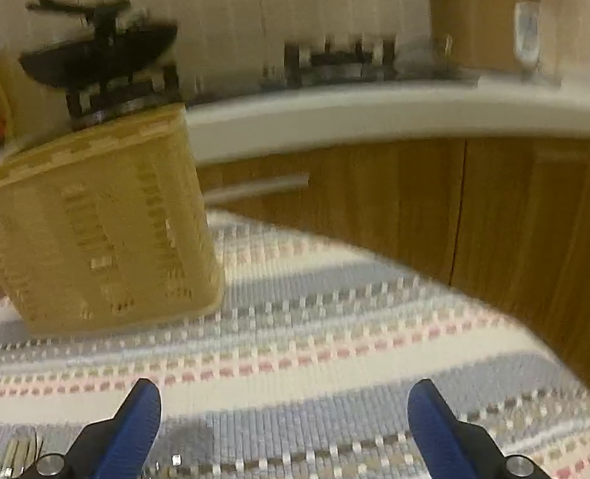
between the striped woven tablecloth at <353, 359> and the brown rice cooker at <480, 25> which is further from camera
the brown rice cooker

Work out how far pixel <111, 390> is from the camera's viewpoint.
0.234m

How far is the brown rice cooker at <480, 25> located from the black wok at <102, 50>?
0.699m

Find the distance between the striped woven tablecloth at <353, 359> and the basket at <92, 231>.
0.192m

